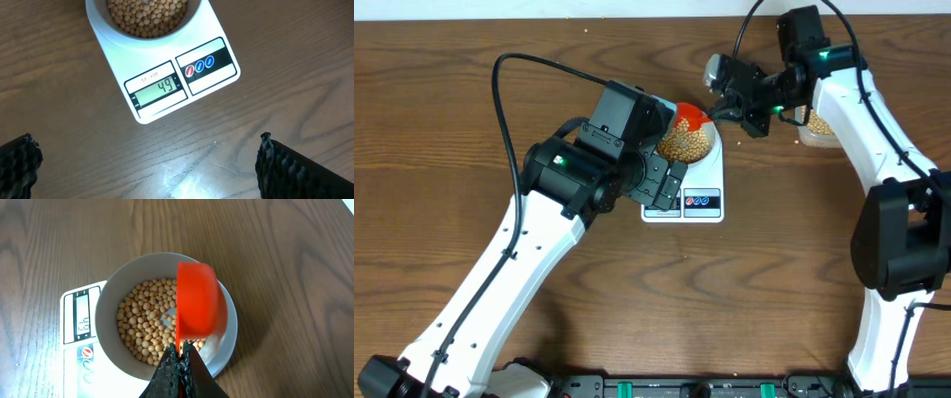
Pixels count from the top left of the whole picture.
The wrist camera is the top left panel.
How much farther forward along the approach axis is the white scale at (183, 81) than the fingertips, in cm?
19 cm
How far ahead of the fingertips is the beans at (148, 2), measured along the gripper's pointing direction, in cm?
21 cm
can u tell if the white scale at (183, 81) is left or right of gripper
right
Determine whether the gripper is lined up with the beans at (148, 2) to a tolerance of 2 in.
yes
